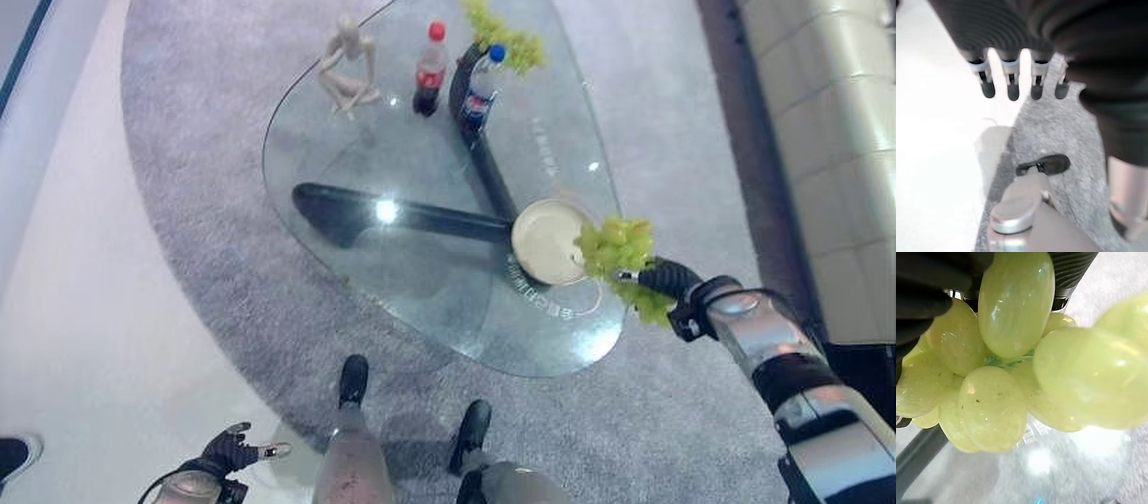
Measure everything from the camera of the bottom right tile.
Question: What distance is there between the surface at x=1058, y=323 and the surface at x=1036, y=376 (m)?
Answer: 0.026

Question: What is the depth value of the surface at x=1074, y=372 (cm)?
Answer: 6.5

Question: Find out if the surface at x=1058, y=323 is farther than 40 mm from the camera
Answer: yes

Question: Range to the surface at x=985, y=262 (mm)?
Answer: 64

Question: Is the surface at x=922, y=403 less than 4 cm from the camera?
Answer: no

